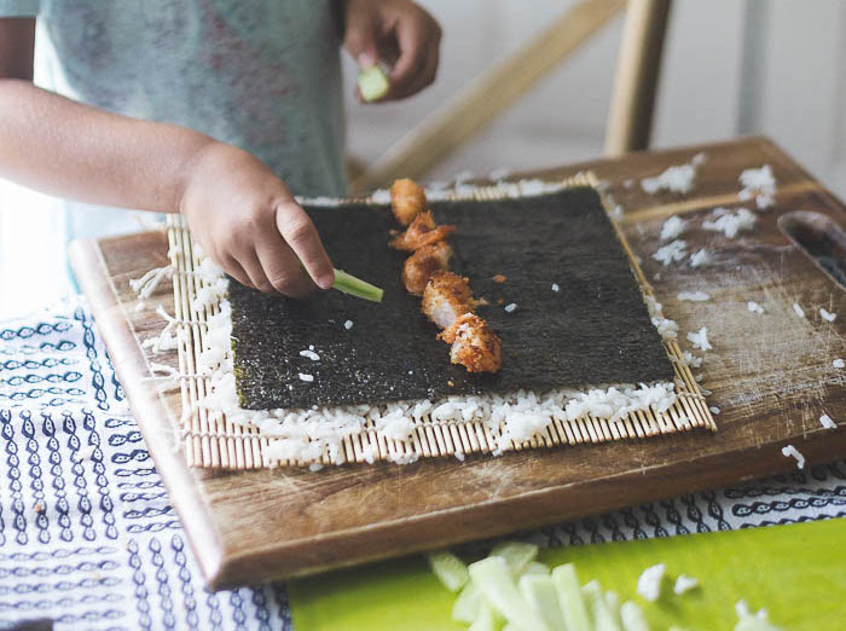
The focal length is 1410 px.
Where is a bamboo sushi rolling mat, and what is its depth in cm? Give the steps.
Pixel: (426, 435)
Endpoints: (179, 368), (706, 406)
Size in the image = √((706 - 179)² + (406 - 368)²) = 528 px
True size ≈ 24.5 cm
Distance = focal length × true size / size in the image = 1410 × 24.5 / 528 = 65.4 cm
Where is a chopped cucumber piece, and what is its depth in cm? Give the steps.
Pixel: (571, 598)
Endpoints: (561, 566), (580, 630)
Size in the image = √((580 - 561)² + (630 - 566)²) = 67 px
True size ≈ 2.8 cm
Distance = focal length × true size / size in the image = 1410 × 2.8 / 67 = 58.9 cm
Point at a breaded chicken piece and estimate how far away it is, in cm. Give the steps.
Pixel: (421, 233)
Endpoints: (390, 245), (455, 226)
Size in the image = √((455 - 390)² + (245 - 226)²) = 68 px
True size ≈ 3.6 cm
Distance = focal length × true size / size in the image = 1410 × 3.6 / 68 = 74.6 cm
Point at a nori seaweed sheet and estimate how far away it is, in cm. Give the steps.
Pixel: (407, 340)
Endpoints: (233, 340), (636, 285)
Size in the image = √((636 - 233)² + (340 - 285)²) = 407 px
True size ≈ 20.4 cm
Distance = focal length × true size / size in the image = 1410 × 20.4 / 407 = 70.7 cm
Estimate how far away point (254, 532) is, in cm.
60.2
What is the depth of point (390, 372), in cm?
66.9
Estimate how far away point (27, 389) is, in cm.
69.4
